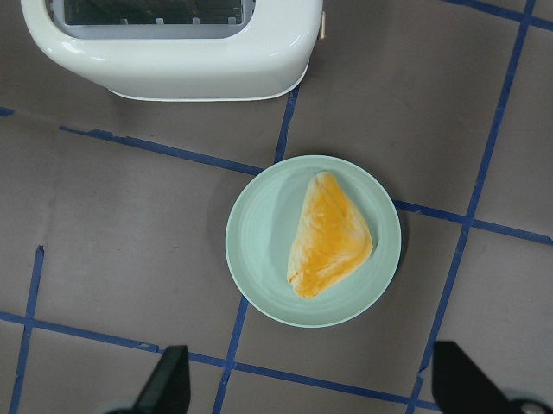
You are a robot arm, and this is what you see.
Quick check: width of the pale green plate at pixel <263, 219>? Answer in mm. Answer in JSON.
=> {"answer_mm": 199}
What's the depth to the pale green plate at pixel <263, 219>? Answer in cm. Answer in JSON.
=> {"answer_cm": 46.3}
